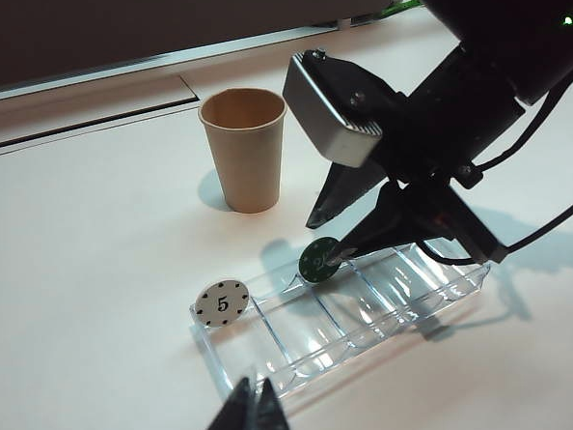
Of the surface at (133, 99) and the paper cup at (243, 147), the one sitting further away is the surface at (133, 99).
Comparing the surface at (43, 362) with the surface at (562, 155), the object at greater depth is the surface at (562, 155).
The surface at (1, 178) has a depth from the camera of 46.3 cm.
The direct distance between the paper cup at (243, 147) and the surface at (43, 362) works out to 20.6 cm.
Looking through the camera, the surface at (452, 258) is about 35.1 cm away.
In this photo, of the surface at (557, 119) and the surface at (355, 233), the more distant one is the surface at (557, 119).
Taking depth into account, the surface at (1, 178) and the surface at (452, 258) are 45.0 cm apart.
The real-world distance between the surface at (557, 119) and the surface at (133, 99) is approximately 53.5 cm.
